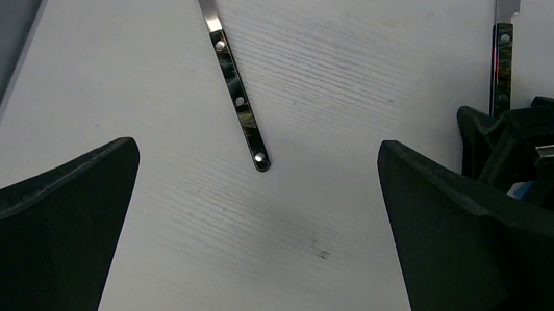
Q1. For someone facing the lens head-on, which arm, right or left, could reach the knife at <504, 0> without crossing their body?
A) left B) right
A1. A

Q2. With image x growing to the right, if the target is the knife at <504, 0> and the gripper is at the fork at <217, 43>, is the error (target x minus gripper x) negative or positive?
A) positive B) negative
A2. A

